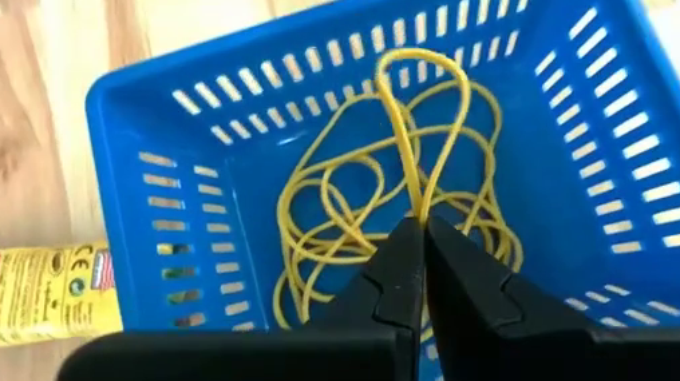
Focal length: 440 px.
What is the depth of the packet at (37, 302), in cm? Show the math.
Actual size: about 3.1 cm
Edges: (31, 248), (43, 341)
Apparent size = sqrt((43 - 31)^2 + (341 - 248)^2) = 94 px
Distance = focal length * actual size / apparent size = 440 * 3.1 / 94 = 14.5 cm
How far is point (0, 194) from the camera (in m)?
0.173
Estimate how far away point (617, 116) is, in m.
0.132
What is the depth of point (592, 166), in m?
0.149
